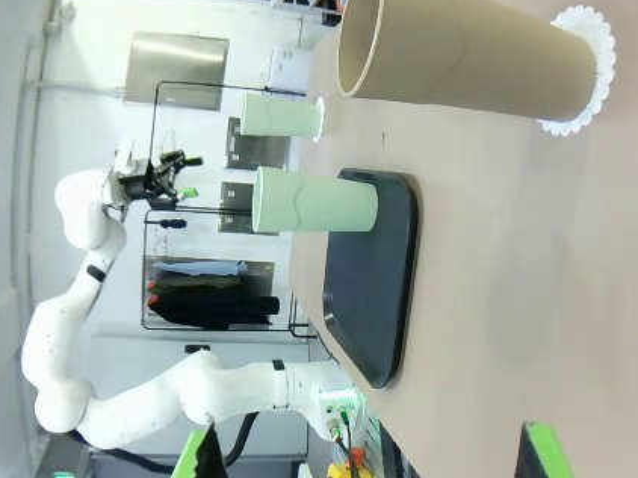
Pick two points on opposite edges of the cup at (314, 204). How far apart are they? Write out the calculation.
Real size ~ 6.9 cm
Edges: (312, 230), (318, 178)
Size in pixels = sqrt((318 - 312)**2 + (230 - 178)**2) = 52 px
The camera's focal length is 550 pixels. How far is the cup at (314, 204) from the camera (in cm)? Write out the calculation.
Depth = focal length * real size / size in pixels = 550 * 6.9 / 52 = 73.0 cm
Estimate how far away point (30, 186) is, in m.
3.804
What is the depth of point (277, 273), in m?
4.595
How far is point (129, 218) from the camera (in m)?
4.163
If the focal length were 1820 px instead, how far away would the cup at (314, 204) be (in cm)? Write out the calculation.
Depth = focal length * real size / size in pixels = 1820 * 6.9 / 52 = 241.5 cm
